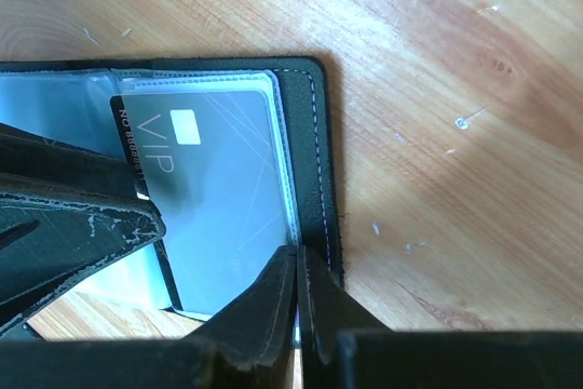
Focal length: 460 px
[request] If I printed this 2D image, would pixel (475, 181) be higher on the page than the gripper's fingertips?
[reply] yes
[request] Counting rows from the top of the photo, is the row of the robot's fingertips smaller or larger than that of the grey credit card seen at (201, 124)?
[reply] larger
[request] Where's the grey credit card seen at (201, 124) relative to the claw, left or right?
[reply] left
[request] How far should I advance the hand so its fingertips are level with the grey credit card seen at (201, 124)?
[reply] 1.1 in
